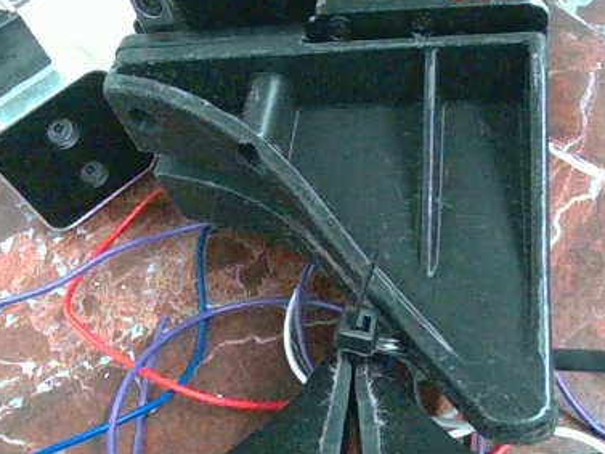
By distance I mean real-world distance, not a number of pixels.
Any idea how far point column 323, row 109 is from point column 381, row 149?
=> 1.9 centimeters.
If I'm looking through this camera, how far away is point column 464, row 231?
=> 12.7 centimeters.
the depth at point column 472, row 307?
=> 11.9 centimeters.
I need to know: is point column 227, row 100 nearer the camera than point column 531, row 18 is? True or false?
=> False.
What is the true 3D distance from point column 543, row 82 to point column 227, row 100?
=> 7.4 centimeters.
